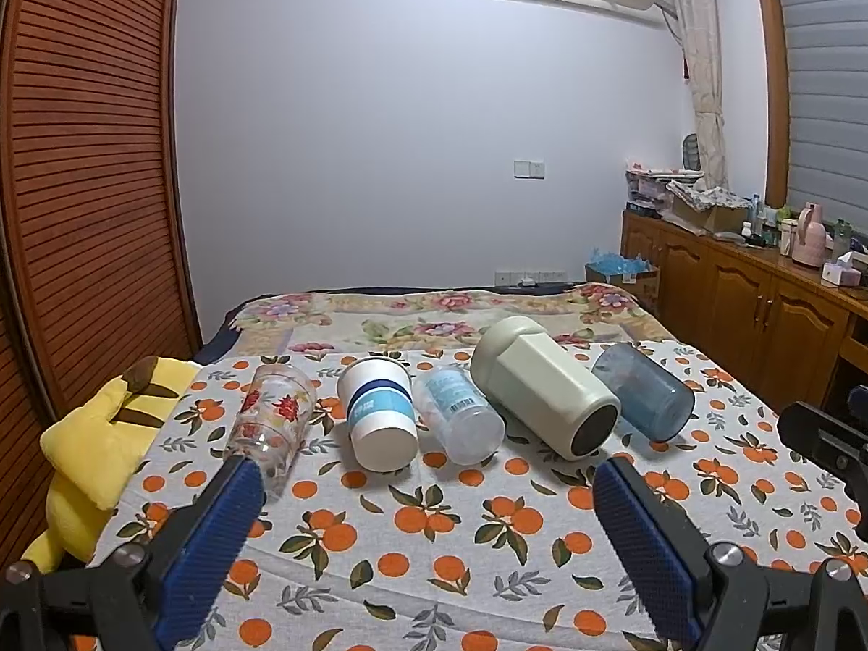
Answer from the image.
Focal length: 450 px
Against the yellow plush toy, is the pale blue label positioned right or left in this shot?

Right

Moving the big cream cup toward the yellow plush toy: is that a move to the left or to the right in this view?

Left

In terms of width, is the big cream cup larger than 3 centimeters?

Yep

